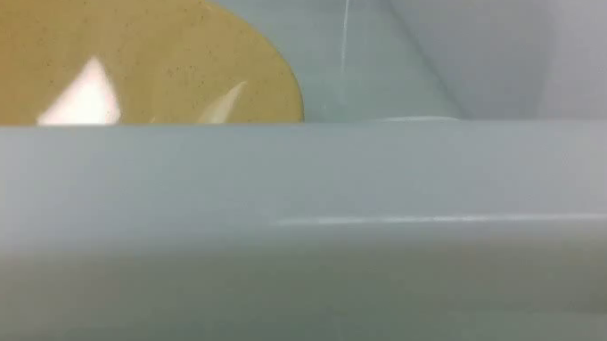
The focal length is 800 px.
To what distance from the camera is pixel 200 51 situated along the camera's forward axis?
32.9cm

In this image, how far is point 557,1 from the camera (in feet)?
1.218

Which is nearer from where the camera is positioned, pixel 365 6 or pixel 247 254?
pixel 247 254

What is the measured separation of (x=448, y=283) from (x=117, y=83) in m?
0.232

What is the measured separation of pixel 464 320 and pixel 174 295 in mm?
57

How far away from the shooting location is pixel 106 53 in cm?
34.0

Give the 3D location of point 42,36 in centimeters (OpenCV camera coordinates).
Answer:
(-10.9, -5.6, 33.8)

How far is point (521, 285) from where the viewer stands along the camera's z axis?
0.145 metres

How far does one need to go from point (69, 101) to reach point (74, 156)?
227 mm

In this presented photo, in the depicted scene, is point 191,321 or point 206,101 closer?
point 191,321

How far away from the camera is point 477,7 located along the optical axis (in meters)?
0.441

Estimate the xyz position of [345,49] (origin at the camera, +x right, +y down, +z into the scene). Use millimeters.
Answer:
(25, -73, 501)

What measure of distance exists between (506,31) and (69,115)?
0.710 ft

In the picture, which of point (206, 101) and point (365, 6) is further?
point (365, 6)

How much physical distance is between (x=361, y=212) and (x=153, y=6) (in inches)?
8.97

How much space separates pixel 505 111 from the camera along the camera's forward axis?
0.416 metres

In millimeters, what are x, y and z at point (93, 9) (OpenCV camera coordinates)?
(-87, -66, 336)

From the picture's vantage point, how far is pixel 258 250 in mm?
123

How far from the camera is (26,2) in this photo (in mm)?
335

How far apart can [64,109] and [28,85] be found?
1.8 centimetres

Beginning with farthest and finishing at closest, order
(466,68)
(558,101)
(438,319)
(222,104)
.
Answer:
(466,68), (558,101), (222,104), (438,319)

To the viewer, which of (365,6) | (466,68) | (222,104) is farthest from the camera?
(365,6)

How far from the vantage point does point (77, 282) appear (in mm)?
121
